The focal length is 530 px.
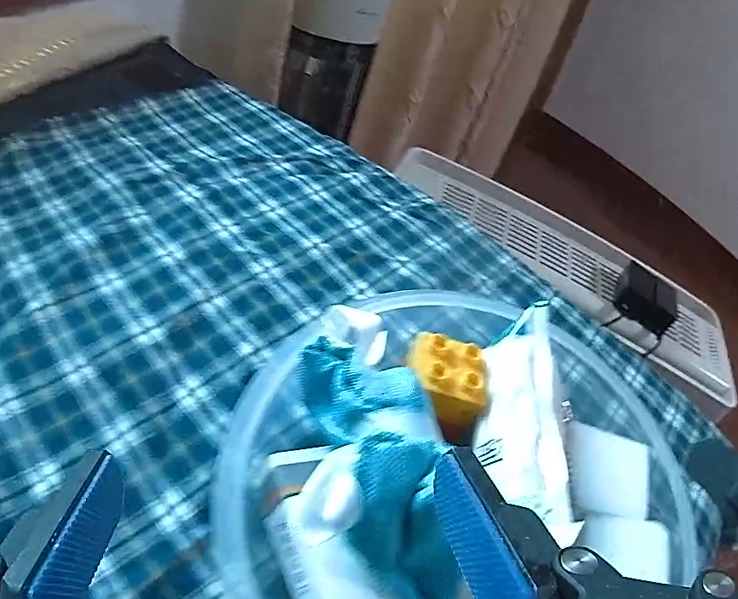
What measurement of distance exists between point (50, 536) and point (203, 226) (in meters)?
0.239

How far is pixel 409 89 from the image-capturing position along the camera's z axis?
0.894 metres

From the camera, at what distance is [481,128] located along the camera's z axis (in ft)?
4.174

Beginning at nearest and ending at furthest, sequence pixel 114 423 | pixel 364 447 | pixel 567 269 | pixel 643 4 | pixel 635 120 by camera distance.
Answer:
1. pixel 364 447
2. pixel 114 423
3. pixel 567 269
4. pixel 643 4
5. pixel 635 120

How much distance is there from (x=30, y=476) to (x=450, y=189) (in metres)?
0.587

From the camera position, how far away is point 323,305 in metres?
0.279

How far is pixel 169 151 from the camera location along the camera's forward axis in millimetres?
336

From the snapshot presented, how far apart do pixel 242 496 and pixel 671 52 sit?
259.3 cm

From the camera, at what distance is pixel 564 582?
0.072 meters

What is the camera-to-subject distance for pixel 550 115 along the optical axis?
2.414 m

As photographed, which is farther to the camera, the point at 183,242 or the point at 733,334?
the point at 733,334

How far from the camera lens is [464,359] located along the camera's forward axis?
0.227 m

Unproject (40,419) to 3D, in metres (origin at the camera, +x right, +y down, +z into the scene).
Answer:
(-0.136, 0.050, 0.184)

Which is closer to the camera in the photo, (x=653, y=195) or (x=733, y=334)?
(x=733, y=334)

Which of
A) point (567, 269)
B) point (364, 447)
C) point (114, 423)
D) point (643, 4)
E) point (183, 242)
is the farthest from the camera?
point (643, 4)

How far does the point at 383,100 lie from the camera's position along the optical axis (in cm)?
90.3

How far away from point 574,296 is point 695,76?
6.991 ft

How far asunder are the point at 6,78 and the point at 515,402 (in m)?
0.437

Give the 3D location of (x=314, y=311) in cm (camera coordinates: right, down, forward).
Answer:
(-2.8, 0.6, 27.4)

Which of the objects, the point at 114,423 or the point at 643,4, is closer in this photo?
the point at 114,423

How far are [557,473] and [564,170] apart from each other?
7.940 feet

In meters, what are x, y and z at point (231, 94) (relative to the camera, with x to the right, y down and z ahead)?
(-0.113, -0.177, 0.414)

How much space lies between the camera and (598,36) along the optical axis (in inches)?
81.48
